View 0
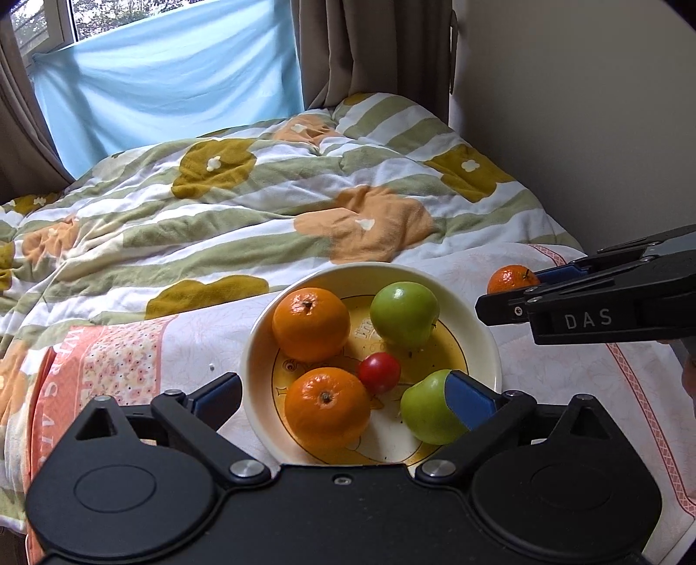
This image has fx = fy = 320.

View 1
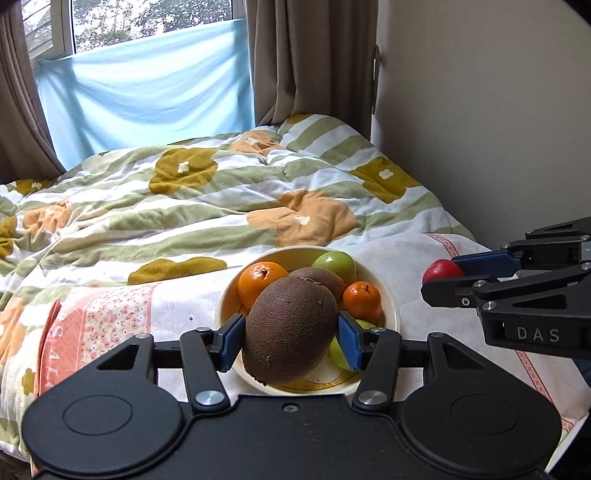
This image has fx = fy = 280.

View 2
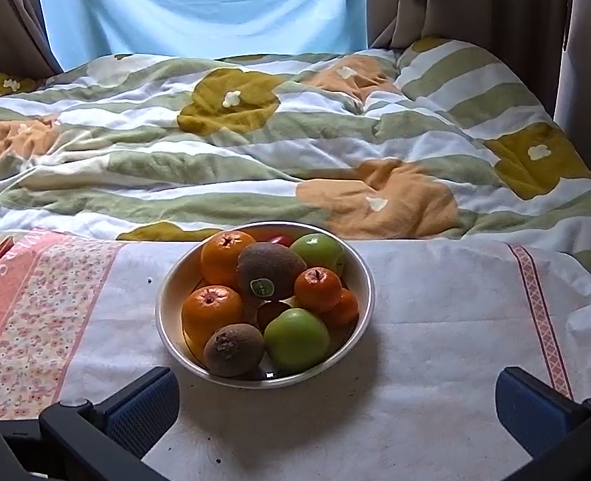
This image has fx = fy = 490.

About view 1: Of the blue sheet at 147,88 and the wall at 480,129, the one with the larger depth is the blue sheet.
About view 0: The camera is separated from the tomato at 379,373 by 23 centimetres.
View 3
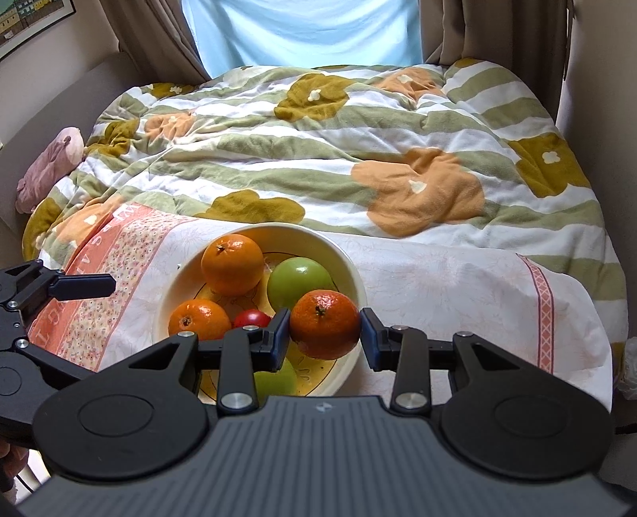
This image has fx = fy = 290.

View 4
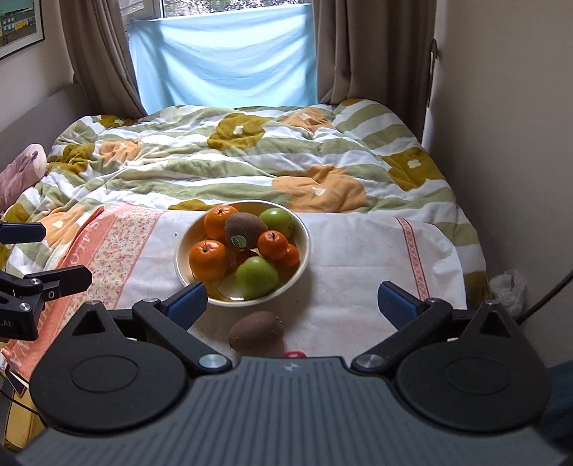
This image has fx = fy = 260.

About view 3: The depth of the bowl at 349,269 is 25 centimetres.
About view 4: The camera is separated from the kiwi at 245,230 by 35 centimetres.
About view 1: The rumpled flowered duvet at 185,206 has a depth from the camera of 75 centimetres.
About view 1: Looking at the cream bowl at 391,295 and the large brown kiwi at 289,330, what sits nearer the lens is the large brown kiwi.
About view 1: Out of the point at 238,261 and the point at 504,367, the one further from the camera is the point at 238,261.
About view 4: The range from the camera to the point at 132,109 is 139 centimetres.
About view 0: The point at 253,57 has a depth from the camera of 101 centimetres.
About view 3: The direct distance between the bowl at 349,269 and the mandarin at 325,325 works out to 13 centimetres.
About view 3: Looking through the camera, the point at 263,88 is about 98 centimetres away.
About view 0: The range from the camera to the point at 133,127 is 104 centimetres.
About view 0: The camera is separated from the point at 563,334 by 10 centimetres.
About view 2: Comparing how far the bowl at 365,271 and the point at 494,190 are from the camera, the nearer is the bowl at 365,271.
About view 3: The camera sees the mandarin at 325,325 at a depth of 12 centimetres.
